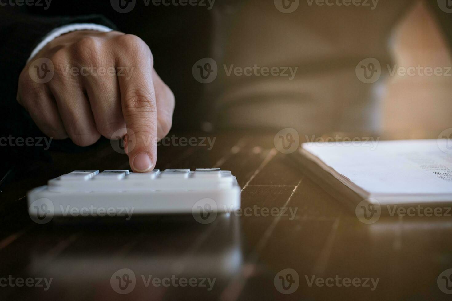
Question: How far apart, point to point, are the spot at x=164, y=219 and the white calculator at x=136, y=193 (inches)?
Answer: Approximately 0.8 inches

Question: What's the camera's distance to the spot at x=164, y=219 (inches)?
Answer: Approximately 8.3 inches

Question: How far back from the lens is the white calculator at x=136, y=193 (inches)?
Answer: Approximately 8.0 inches

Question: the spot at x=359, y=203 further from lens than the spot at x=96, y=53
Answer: No

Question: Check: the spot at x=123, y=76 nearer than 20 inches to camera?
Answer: Yes

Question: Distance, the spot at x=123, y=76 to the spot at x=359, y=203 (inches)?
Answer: Approximately 6.7 inches

